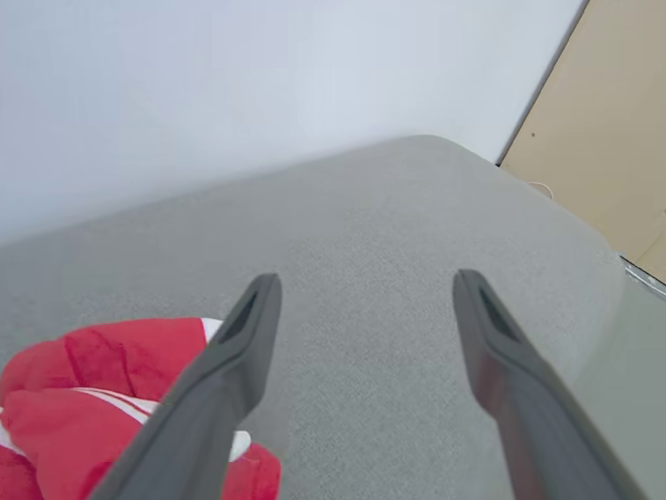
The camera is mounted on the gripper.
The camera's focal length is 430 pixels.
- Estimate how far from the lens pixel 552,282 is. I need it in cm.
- Close to 61.2 cm.
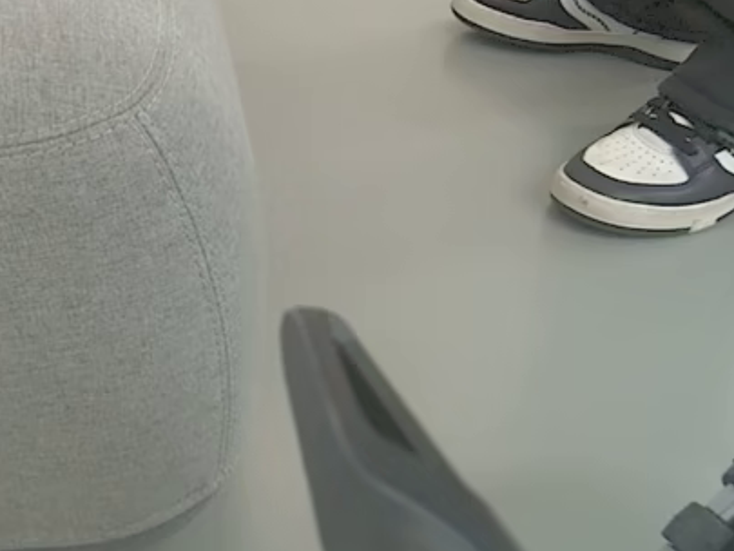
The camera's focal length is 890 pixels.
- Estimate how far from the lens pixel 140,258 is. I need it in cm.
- Close to 33.1 cm.
